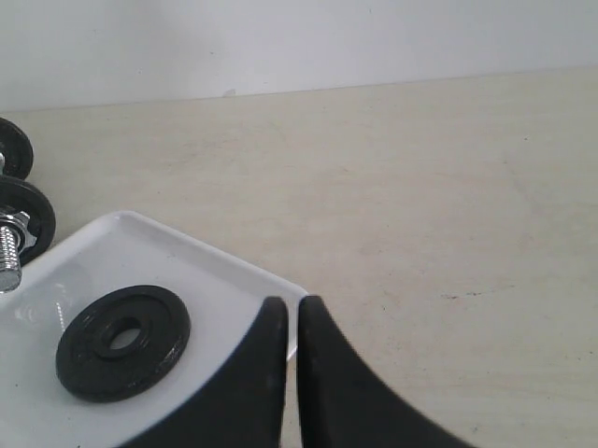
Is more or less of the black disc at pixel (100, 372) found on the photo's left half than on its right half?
more
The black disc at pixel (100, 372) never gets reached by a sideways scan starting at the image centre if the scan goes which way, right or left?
right
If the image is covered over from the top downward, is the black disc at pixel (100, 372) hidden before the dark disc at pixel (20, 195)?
no
